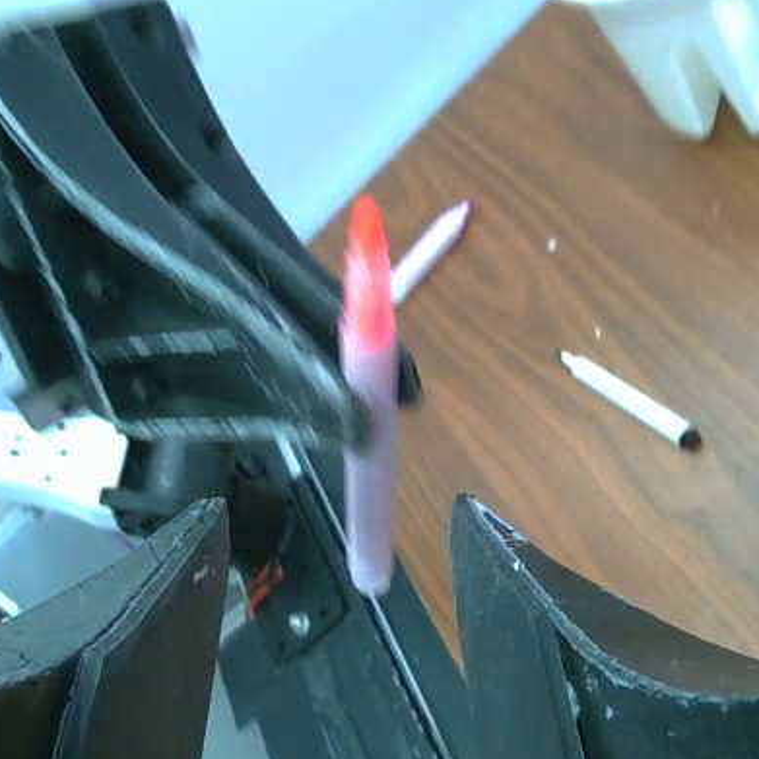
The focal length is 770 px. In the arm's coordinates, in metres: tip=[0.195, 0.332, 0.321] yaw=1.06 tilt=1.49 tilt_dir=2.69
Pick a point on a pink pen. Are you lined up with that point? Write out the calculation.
Pink pen: pixel (369, 323)
Spot straight below the gripper: (737, 749)
Gap right in the image ≈ 0.018 m (measured parallel to the ground, though from here the point appears left of the landing spot)
Gap up in the image ≈ 0.029 m
Image right, in the arm's axes = (cos(yaw), sin(yaw)) = (cos(1.06), sin(1.06)) = (0.489, 0.872)
Image up, in the arm's axes = (-sin(yaw), cos(yaw)) = (-0.872, 0.489)
Move = gap right × image right + gap up × image up = 0.018 × (0.489, 0.872) + 0.029 × (-0.872, 0.489) = (-0.016, 0.030) m
New position = tip + move = (0.195, 0.332) + (-0.016, 0.030) = (0.179, 0.362) m
Length of the move = √((-0.016)² + 0.030²) = 0.034 m
Lined up (within 0.02 m)? 0.034 ≥ 0.02, so no
